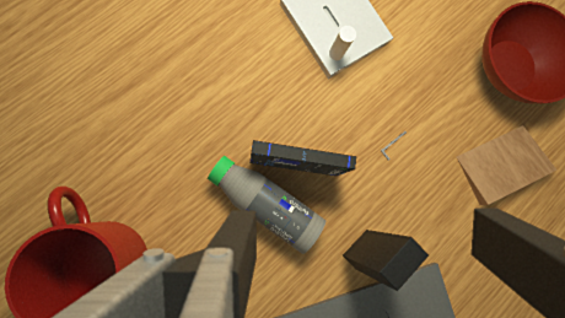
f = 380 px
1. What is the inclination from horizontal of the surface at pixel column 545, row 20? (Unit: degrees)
70 degrees
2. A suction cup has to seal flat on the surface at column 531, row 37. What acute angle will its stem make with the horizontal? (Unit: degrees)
42 degrees
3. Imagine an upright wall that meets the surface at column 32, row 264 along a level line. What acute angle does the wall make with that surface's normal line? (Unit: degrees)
90 degrees
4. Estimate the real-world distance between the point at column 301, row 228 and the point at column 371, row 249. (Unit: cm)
7.0 centimetres
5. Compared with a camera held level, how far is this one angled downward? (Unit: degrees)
81 degrees
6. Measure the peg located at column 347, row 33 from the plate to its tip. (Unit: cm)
5.0 centimetres
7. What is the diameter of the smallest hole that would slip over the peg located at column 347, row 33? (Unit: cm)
1.7 centimetres
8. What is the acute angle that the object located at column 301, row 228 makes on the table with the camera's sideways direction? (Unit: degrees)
35 degrees
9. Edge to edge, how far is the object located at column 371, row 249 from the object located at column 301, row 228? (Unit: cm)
4.1 centimetres
